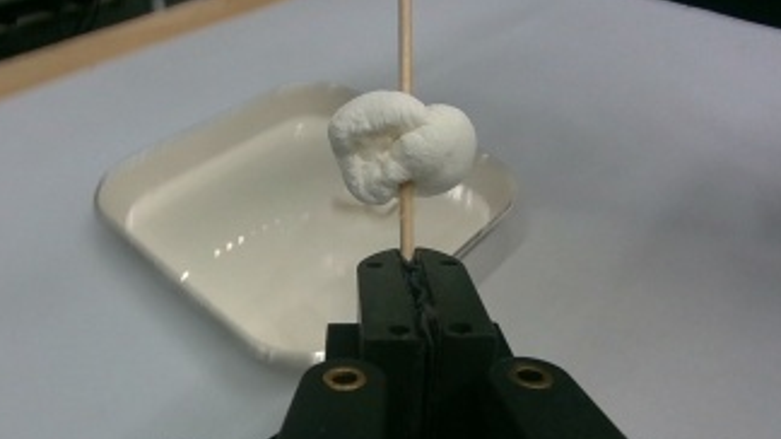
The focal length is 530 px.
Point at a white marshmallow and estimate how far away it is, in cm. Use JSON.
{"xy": [401, 141], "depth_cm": 12.6}
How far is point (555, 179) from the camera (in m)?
0.274
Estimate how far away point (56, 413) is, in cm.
18.0
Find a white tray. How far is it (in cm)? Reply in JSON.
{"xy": [230, 203], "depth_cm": 25.4}
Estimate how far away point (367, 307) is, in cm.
8.8
